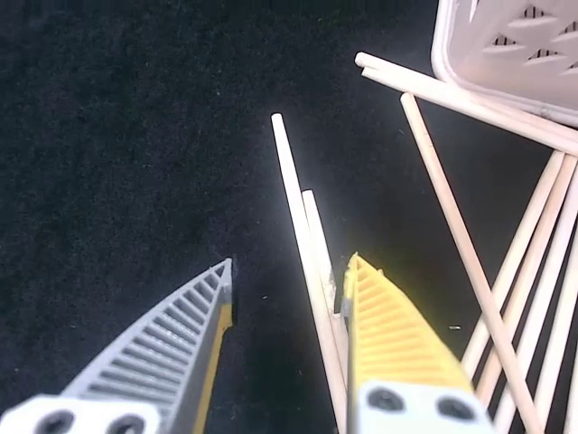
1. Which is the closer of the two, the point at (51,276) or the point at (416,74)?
the point at (51,276)
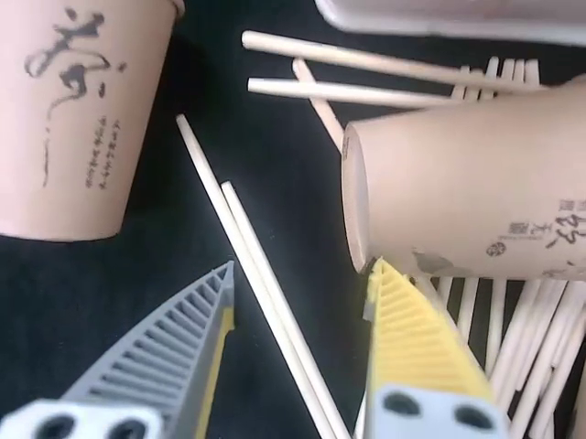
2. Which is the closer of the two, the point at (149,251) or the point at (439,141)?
the point at (439,141)
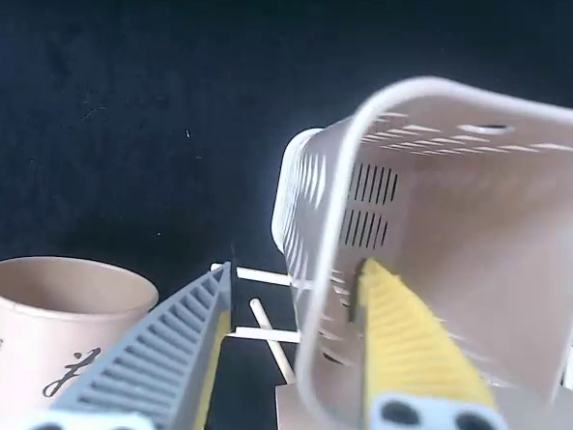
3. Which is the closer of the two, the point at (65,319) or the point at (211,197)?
the point at (65,319)
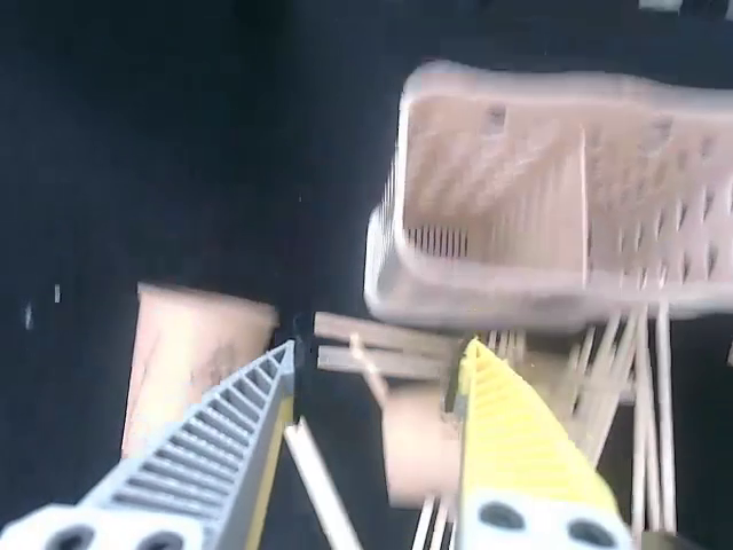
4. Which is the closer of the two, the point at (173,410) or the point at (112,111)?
the point at (173,410)
